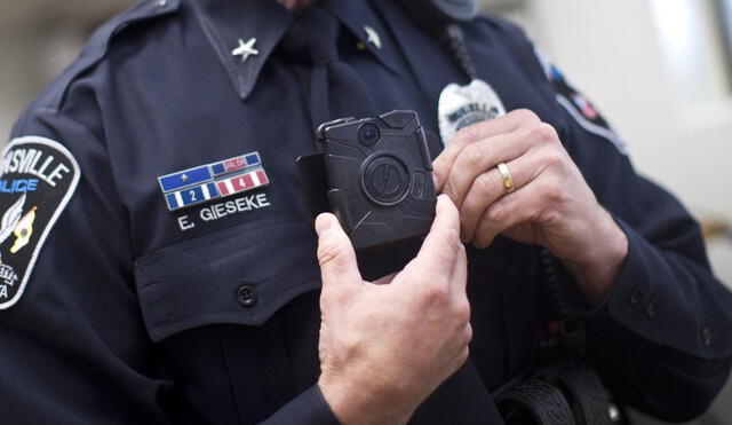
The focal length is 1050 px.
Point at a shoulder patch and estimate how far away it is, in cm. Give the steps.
Location: (579, 104)
Endpoints: (535, 49), (623, 154)
Apparent size = √((623 − 535)² + (154 − 49)²) = 137 px
Actual size ≈ 11.6 cm
Distance from the camera = focal length × actual size / apparent size = 1050 × 11.6 / 137 = 88.9 cm
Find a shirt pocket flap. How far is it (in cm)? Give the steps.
Location: (227, 277)
Endpoints: (140, 300), (316, 250)
Apparent size = √((316 − 140)² + (300 − 250)²) = 183 px
Actual size ≈ 12.4 cm
Distance from the camera = focal length × actual size / apparent size = 1050 × 12.4 / 183 = 71.1 cm
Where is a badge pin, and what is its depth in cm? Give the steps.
Location: (213, 181)
Endpoints: (162, 194), (263, 168)
Apparent size = √((263 − 162)² + (194 − 168)²) = 104 px
Actual size ≈ 7.2 cm
Distance from the camera = focal length × actual size / apparent size = 1050 × 7.2 / 104 = 72.7 cm
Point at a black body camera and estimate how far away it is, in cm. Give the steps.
Location: (379, 178)
Endpoints: (364, 119), (395, 242)
Apparent size = √((395 − 364)² + (242 − 119)²) = 127 px
Actual size ≈ 7.9 cm
Distance from the camera = focal length × actual size / apparent size = 1050 × 7.9 / 127 = 65.3 cm
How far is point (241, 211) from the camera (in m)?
0.728
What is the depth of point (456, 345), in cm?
64.7
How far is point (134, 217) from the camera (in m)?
0.709
